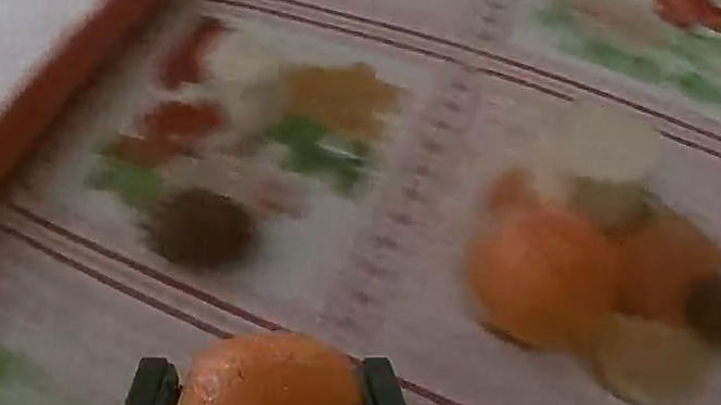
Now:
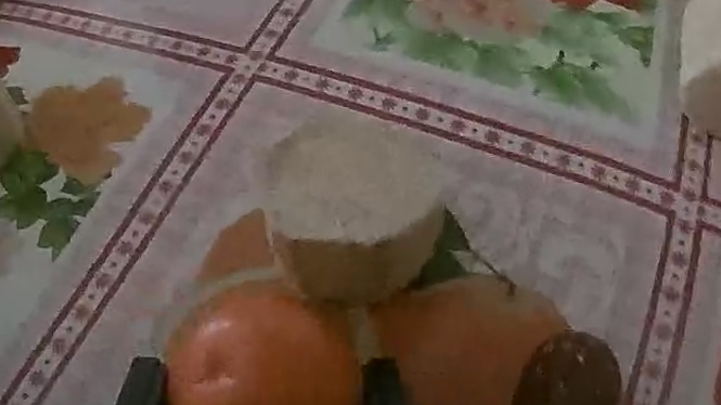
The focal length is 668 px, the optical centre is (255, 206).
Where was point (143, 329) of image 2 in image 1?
[451, 252]
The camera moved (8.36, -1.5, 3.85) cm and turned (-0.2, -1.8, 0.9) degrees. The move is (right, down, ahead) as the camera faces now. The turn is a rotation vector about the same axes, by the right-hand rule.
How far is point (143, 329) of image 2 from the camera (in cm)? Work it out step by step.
In image 1: (451, 252)
Lens distortion: small
With the camera's turn undone = (451, 252) rotated by (0.2, 1.8, -0.9) degrees = (475, 247)
Parallax in x = 475 - 143 = 332 px
Pixels from centre = 475 - 255 = 220 px
Depth = (focal length * move right - pixels from centre * move ahead) / parallax = (668 * 8.36 - 220 * 3.85) / 332 = (5584.48 - 847) / 332 = 4737.48 / 332 = 14.3 cm
